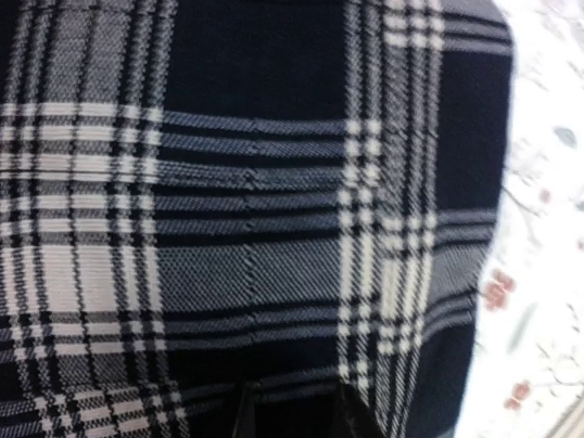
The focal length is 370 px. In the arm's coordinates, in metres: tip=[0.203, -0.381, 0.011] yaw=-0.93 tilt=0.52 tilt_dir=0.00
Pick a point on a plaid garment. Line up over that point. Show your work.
Plaid garment: pixel (226, 162)
Where the gripper would land: (289, 392)
Error right in the image ~ -0.016 m
Error up in the image ~ 0.063 m
Image right, in the arm's axes = (cos(yaw), sin(yaw)) = (cos(-0.93), sin(-0.93)) = (0.598, -0.802)
Image up, in the arm's axes = (-sin(yaw), cos(yaw)) = (0.802, 0.598)
Move = error right * image right + error up * image up = -0.016 * (0.598, -0.802) + 0.063 * (0.802, 0.598) = (0.041, 0.051) m
Goal = tip + move = (0.203, -0.381) + (0.041, 0.051) = (0.244, -0.330) m
Distance to move = sqrt(0.041**2 + 0.051**2) = 0.065 m
Lined up before moving (within 0.02 m)? 0.065 >= 0.02, so no
